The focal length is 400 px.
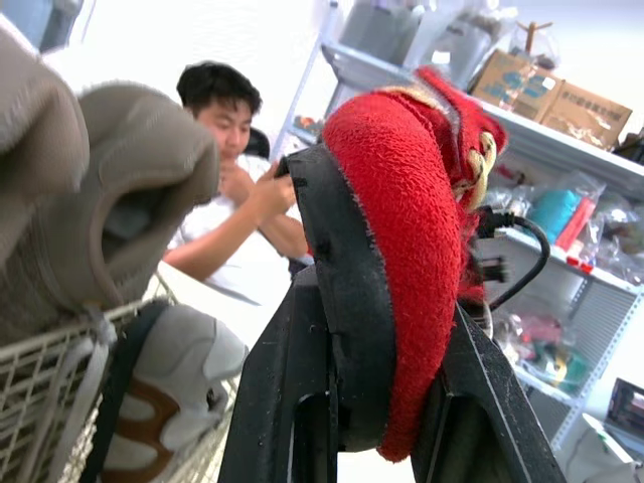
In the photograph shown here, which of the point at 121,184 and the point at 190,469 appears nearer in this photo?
the point at 121,184

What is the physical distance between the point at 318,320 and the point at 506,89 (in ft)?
5.09

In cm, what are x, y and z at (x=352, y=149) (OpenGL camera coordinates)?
(0.5, 1.6, -6.9)

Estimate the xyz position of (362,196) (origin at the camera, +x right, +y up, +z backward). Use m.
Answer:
(0.006, 0.007, -0.064)

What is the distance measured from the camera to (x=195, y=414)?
19.7 centimetres

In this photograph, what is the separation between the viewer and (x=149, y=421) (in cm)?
19.2

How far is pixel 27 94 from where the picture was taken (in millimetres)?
99

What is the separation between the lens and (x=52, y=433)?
7.05 inches

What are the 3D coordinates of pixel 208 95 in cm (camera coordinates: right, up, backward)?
(-26.1, 33.6, -91.2)

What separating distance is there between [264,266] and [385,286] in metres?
0.98

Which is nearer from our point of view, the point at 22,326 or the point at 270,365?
the point at 270,365

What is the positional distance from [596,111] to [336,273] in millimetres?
1643

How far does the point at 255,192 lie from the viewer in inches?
32.32

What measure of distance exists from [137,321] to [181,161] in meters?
0.09

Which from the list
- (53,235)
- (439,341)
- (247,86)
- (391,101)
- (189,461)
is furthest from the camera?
(247,86)

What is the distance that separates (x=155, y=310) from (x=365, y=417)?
0.18 metres

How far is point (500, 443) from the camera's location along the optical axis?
0.05 metres

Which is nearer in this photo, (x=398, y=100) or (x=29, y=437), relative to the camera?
(x=398, y=100)

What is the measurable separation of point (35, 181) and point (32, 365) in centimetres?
10.3

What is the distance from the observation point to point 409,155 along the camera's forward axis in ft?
0.21

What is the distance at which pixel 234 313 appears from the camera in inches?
27.93

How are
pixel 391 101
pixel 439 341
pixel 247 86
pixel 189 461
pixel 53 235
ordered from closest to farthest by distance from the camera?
1. pixel 439 341
2. pixel 391 101
3. pixel 53 235
4. pixel 189 461
5. pixel 247 86

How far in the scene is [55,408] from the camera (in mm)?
178
